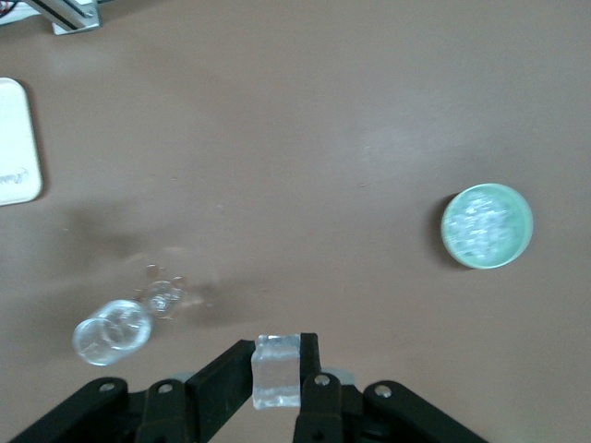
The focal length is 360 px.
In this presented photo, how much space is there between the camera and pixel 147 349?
0.660 meters

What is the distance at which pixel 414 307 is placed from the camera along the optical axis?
0.628 metres

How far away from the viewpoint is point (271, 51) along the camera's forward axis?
61.1 centimetres

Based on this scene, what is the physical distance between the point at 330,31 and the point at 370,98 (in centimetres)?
13.2

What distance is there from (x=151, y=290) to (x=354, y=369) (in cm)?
39.5

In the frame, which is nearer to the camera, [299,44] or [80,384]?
[299,44]

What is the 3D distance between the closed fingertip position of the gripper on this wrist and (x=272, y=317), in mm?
493

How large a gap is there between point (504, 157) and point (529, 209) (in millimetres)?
98

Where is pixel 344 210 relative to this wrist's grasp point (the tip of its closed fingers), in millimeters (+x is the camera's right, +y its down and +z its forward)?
(93, -81, 459)

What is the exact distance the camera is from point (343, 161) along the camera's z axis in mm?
617

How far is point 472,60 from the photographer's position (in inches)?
23.40

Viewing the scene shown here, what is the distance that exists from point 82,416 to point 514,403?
746 mm

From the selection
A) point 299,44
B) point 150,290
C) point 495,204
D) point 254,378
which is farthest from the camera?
point 150,290

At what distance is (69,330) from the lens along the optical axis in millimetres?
666

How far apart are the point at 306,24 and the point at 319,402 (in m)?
0.636

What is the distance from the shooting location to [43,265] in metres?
0.659

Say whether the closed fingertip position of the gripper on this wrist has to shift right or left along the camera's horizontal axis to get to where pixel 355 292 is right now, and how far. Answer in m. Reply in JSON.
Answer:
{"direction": "right", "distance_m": 0.112}

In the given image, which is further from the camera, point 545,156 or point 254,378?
point 545,156

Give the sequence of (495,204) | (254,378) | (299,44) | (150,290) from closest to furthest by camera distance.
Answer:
(254,378)
(495,204)
(299,44)
(150,290)

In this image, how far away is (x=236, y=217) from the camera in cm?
63.4

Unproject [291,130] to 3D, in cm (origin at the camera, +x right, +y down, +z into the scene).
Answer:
(-1.1, -16.0, 61.8)

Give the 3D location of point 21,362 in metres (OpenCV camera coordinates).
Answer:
(-0.526, 0.266, 0.675)

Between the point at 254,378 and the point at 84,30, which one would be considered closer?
the point at 254,378

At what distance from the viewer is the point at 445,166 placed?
609mm

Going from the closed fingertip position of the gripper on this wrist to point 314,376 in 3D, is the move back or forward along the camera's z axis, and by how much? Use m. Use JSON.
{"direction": "back", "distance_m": 0.044}

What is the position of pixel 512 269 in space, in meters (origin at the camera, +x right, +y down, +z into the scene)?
(0.371, 0.080, 0.614)

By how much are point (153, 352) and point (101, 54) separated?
21.47 inches
